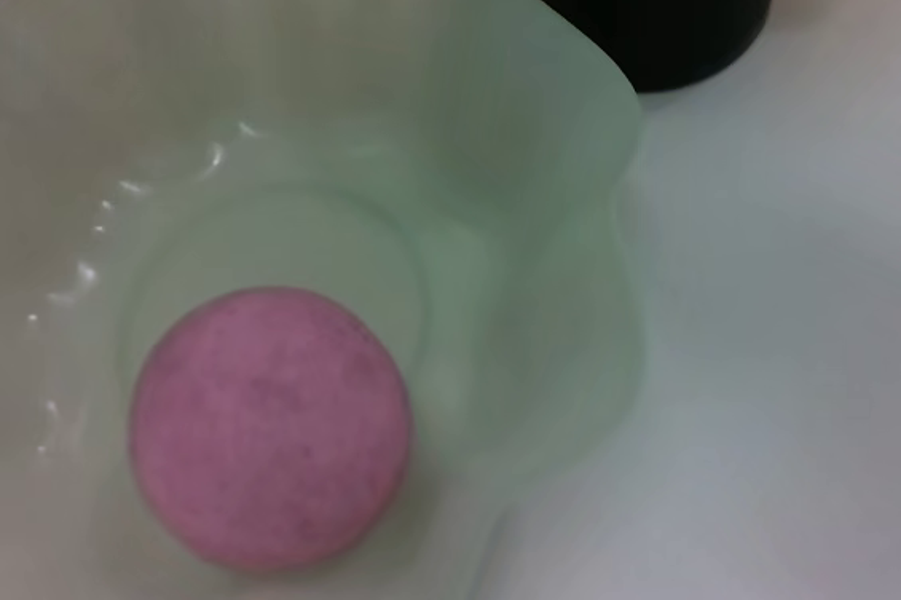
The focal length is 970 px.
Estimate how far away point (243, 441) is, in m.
0.208
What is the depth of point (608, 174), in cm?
22.9
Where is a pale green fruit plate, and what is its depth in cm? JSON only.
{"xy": [527, 201], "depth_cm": 26.6}
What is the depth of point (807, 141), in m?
0.287
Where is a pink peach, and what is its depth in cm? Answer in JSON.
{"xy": [270, 426], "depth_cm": 20.9}
